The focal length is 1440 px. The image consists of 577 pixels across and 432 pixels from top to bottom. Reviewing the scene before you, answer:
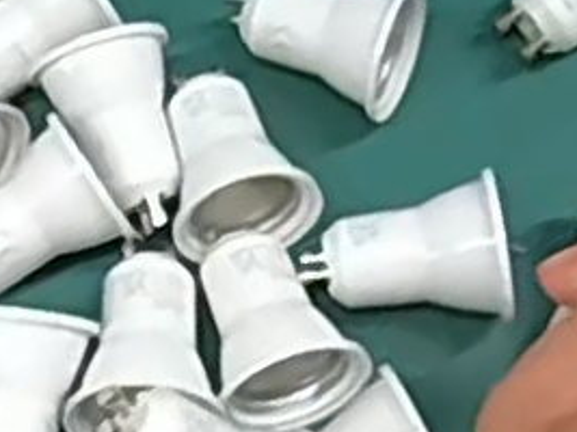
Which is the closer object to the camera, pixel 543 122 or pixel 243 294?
pixel 243 294

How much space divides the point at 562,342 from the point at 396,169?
0.428ft

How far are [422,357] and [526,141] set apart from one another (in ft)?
0.226

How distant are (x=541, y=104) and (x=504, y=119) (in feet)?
0.036

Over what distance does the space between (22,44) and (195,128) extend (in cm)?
4.7

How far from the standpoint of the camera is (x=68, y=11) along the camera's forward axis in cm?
33.8

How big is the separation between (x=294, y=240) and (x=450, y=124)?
0.058 meters

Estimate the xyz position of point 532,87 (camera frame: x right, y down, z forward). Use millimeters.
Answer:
(62, -33, 376)

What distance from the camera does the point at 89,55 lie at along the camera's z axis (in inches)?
13.21

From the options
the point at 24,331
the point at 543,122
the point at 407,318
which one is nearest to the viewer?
the point at 24,331

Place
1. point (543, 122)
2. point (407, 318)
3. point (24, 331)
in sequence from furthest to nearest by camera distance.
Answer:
point (543, 122), point (407, 318), point (24, 331)

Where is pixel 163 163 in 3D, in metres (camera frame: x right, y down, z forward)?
(-0.029, -0.012, 0.335)

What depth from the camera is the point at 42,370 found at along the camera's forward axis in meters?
0.308

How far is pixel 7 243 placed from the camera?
0.319m

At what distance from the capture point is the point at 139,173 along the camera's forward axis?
0.334m

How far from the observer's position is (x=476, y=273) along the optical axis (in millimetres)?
321

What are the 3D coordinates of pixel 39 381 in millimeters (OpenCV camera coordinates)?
(-53, 35, 307)

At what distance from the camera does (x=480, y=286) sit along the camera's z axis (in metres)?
0.322

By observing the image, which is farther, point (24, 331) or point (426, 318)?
point (426, 318)

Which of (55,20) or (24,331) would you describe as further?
(55,20)

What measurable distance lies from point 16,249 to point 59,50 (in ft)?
0.166

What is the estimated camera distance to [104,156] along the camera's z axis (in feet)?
1.096

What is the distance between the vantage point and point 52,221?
0.317 metres
